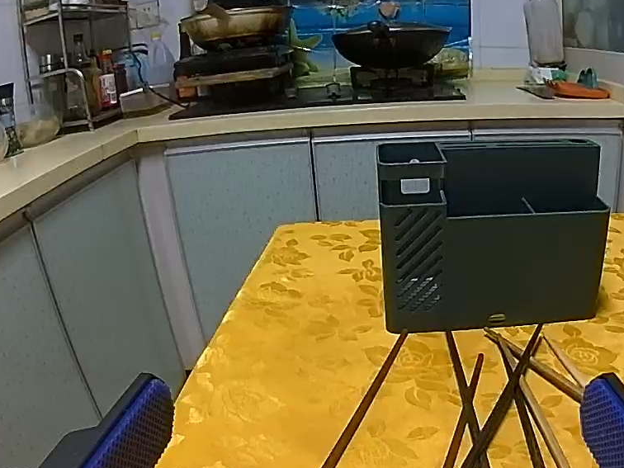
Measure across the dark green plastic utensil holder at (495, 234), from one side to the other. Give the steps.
Physical size ≈ 17.0 cm
Edge pixels: (491, 143), (500, 325)
Apparent size = √((500 − 491)² + (325 − 143)²) = 182 px
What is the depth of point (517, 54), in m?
1.579
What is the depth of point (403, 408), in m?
0.377
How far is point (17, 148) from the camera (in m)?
1.027
